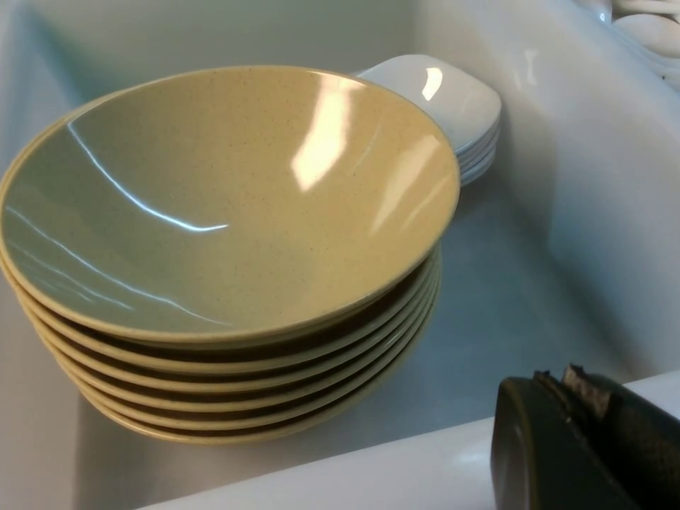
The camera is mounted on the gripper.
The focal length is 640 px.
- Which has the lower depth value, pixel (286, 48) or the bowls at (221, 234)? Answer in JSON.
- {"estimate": "bowls at (221, 234)"}
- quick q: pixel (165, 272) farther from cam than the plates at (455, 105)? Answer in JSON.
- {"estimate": false}
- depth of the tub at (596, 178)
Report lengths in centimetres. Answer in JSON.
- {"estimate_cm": 38.3}
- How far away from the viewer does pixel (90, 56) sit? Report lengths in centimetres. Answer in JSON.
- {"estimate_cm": 58.6}
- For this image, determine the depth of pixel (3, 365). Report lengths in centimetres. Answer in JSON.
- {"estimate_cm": 33.0}
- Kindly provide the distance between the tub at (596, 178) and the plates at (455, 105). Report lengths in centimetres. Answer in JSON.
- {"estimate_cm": 14.4}
